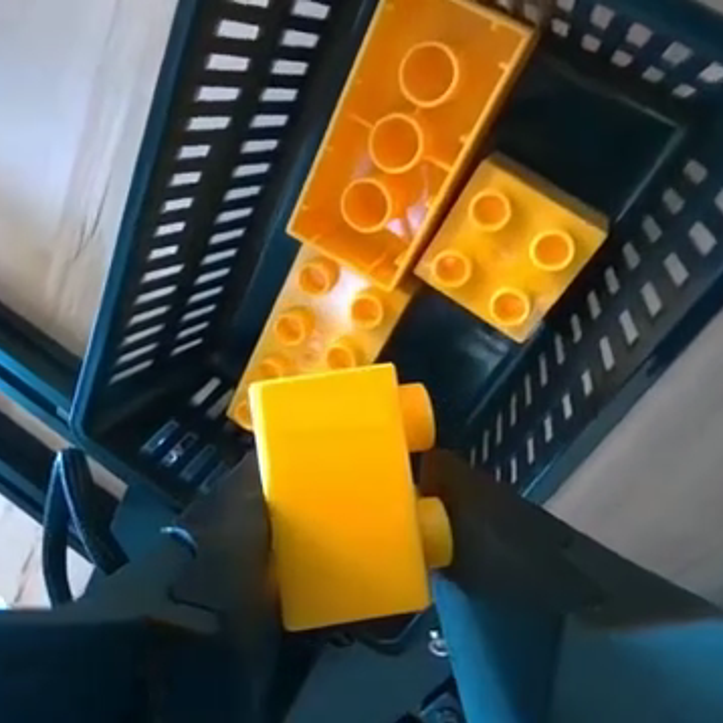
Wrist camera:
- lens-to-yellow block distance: 85 mm
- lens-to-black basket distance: 126 mm
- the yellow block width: 19 mm
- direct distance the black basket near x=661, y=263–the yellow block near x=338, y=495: 86 mm
